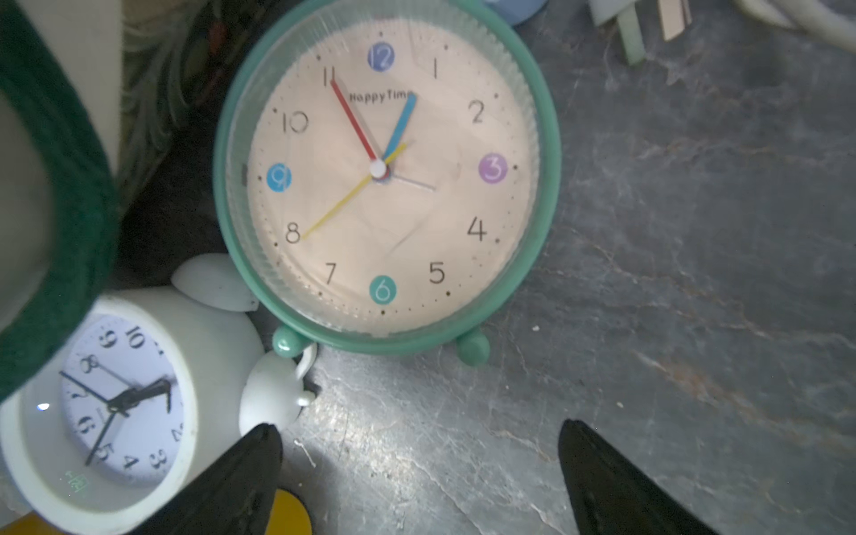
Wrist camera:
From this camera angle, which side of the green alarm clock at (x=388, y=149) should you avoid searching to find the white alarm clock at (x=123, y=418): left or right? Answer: Right
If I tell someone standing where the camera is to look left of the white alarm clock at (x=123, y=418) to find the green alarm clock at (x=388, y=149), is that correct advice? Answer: No
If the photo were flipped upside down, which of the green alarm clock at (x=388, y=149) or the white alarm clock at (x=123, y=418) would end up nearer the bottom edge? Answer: The green alarm clock
